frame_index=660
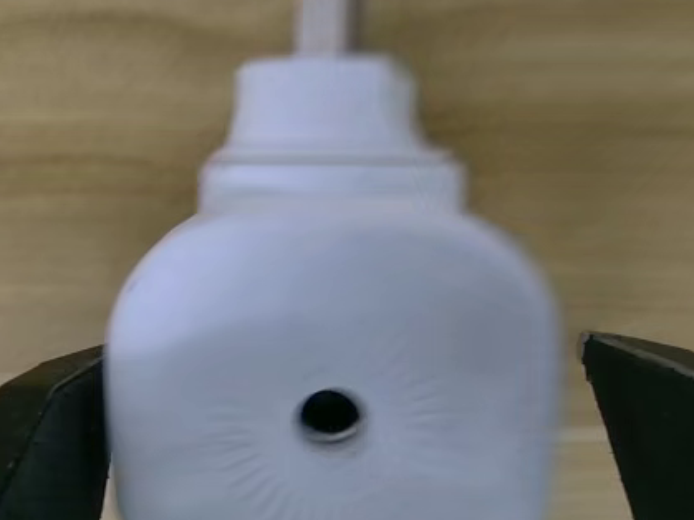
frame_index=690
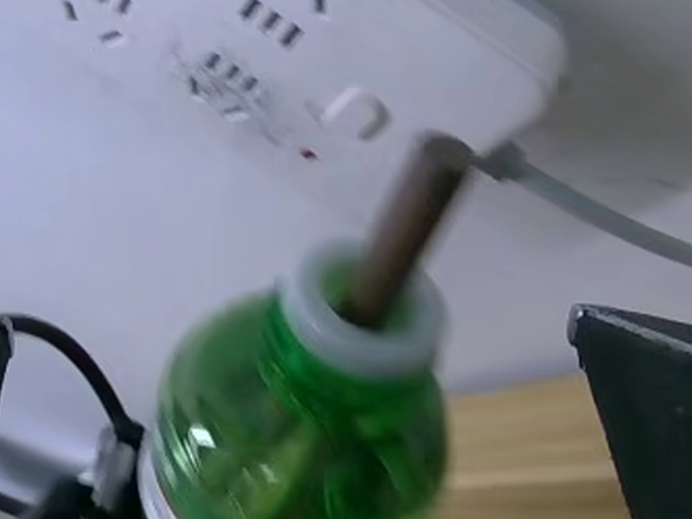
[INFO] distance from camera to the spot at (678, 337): 91 millimetres.
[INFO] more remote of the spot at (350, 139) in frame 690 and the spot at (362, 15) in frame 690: The spot at (350, 139) in frame 690.
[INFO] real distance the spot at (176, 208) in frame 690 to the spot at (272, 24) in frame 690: 188 millimetres.
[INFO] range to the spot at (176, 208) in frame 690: 387 millimetres.
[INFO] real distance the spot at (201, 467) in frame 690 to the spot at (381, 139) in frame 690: 147 millimetres.
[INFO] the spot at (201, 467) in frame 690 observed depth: 111 millimetres.
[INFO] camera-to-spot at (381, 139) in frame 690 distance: 240 millimetres.
